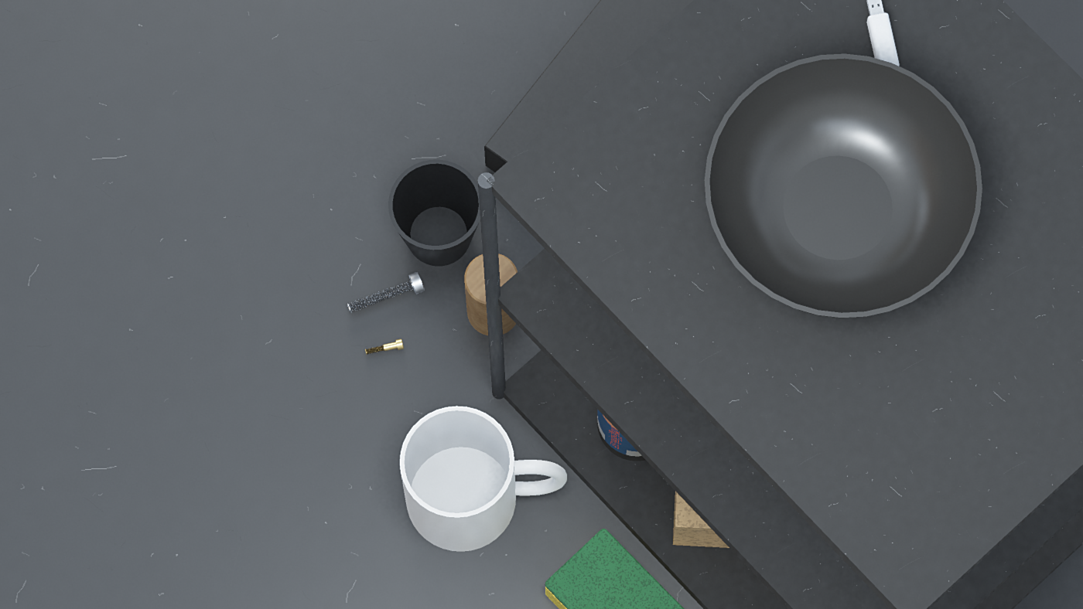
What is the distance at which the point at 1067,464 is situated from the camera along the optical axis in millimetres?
2235

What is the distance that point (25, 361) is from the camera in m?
2.77

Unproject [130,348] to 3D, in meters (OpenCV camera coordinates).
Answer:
(-0.299, 0.032, 2.777)

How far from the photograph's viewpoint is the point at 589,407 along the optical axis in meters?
2.75

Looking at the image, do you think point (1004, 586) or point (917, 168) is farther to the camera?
point (1004, 586)

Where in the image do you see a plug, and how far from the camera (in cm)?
(881, 33), 229.6 cm

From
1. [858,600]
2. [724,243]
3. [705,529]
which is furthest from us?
[705,529]

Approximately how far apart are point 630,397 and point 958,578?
0.35 metres

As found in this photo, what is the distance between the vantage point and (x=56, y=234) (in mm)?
2801

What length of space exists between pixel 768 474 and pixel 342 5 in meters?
0.75

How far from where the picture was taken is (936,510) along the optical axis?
2.23m

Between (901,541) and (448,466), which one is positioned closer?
(901,541)

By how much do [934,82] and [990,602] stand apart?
0.54 metres

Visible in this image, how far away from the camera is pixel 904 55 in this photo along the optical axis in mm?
2306

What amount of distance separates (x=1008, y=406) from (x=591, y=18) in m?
0.66

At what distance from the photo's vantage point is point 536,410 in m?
2.75

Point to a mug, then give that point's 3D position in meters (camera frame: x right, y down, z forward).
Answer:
[466,478], at (-0.054, 0.125, 2.745)

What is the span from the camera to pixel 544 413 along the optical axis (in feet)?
9.01

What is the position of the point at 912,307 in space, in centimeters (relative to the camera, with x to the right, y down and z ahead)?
(21.9, 0.2, 226.2)
